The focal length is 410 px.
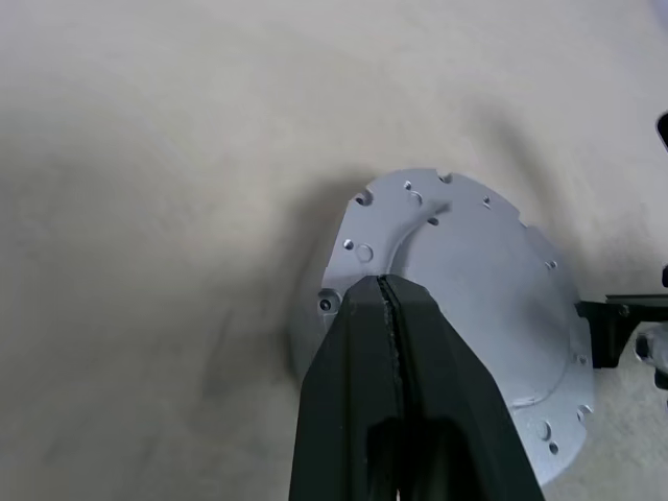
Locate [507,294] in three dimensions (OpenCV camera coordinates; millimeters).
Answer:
(56, 14, 132)

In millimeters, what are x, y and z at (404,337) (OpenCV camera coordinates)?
(12, 14, 69)

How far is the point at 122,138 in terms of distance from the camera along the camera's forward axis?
12.0cm

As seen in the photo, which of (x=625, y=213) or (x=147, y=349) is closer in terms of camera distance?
(x=147, y=349)

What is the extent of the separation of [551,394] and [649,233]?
0.23 meters

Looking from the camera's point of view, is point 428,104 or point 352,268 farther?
point 428,104

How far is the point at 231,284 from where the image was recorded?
0.12 meters

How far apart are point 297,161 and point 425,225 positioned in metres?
0.05

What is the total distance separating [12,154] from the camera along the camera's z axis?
0.342 ft

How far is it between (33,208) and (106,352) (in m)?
0.04

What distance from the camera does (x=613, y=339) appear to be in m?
0.17

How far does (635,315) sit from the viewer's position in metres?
0.17

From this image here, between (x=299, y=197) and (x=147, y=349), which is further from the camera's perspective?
(x=299, y=197)

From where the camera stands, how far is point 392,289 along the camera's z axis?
0.283 feet

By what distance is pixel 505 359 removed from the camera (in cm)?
12.1

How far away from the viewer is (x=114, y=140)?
4.65 inches

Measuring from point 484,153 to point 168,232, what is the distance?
164mm

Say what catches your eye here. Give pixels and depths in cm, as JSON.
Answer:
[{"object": "pale silver lid", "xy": [469, 302], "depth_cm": 12.3}]
